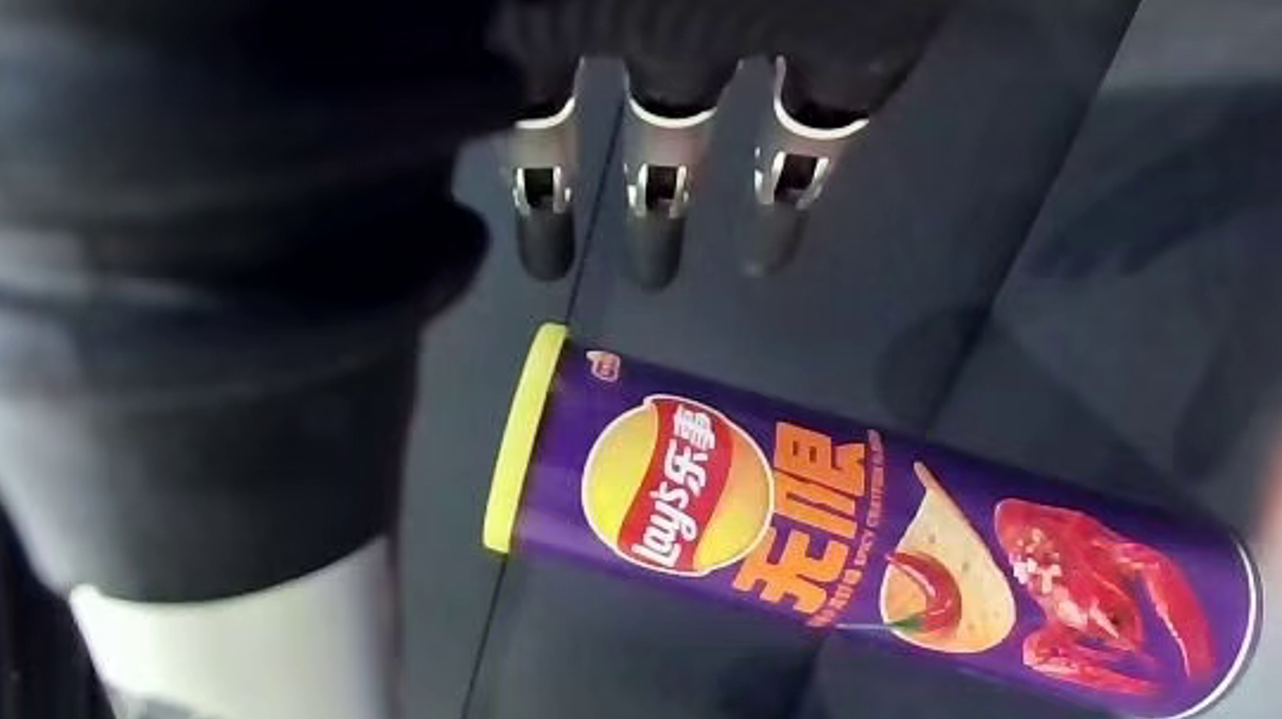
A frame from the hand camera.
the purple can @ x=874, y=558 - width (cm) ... 4.9
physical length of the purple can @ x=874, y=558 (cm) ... 18.5
